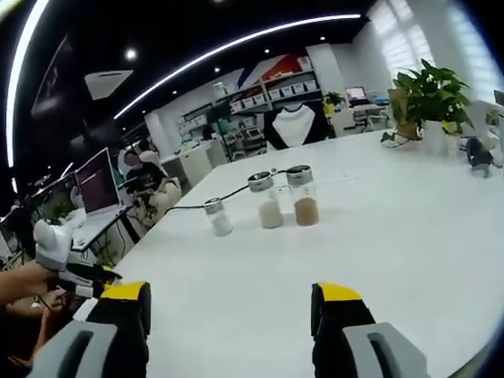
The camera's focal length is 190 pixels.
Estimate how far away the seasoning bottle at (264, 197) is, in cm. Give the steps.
Actual size ~ 13.2 cm
Endpoints: (258, 173), (272, 228)
Size in pixels = sqrt((272 - 258)**2 + (228 - 173)**2) = 57 px
Distance from the camera = focal length * actual size / size in pixels = 190 * 13.2 / 57 = 44.0 cm
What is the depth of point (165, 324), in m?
0.268
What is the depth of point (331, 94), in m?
2.516
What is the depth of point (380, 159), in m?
0.532
